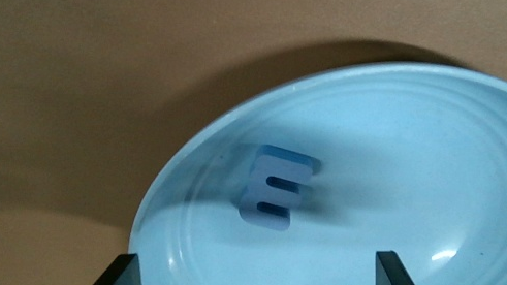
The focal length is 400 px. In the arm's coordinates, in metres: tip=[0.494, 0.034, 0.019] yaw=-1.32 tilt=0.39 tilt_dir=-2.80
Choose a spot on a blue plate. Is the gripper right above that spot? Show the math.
Blue plate: at (489, 174)
Where the gripper would land: (259, 222)
Error right in the picture: about 0.102 m
Error up in the picture: about 0.021 m
Picture right, in the arm's axes = (cos(yaw), sin(yaw)) = (cos(-1.32), sin(-1.32)) = (0.248, -0.969)
Picture up, in the arm's axes = (-sin(yaw), cos(yaw)) = (0.969, 0.248)
Move = error right * picture right + error up * picture up = 0.102 * (0.248, -0.969) + 0.021 * (0.969, 0.248) = (0.046, -0.094) m
Goal = tip + move = (0.494, 0.034) + (0.046, -0.094) = (0.540, -0.060) m
Distance to move = sqrt(0.046^2 + (-0.094)^2) = 0.105 m
Lined up (within 0.02 m)? 0.105 >= 0.02, so no
